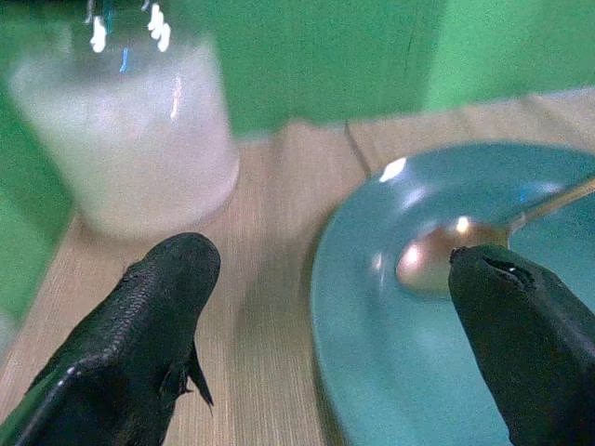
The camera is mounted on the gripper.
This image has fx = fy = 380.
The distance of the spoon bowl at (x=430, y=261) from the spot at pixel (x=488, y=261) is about 4.6 inches.
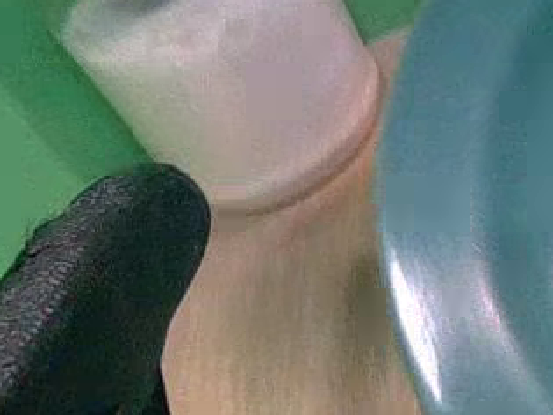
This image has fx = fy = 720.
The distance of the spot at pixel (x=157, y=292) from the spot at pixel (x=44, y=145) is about 8.4 inches.
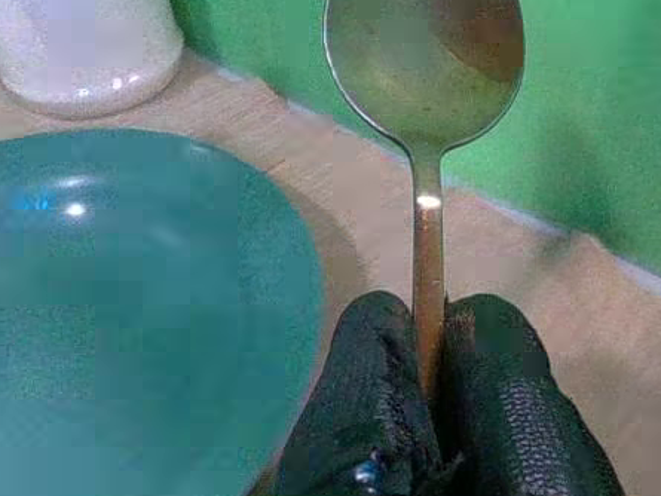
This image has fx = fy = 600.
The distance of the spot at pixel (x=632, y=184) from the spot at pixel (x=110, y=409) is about 7.7 inches.
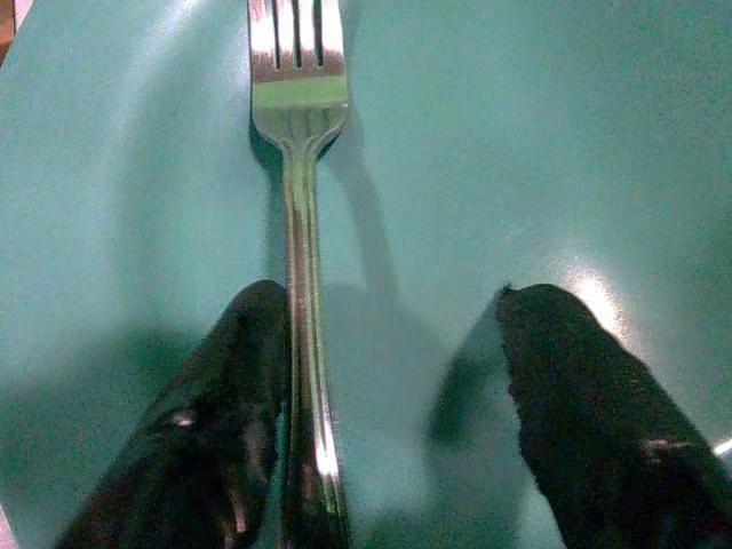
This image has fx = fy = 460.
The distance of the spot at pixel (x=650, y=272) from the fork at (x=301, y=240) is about 3.0 inches.
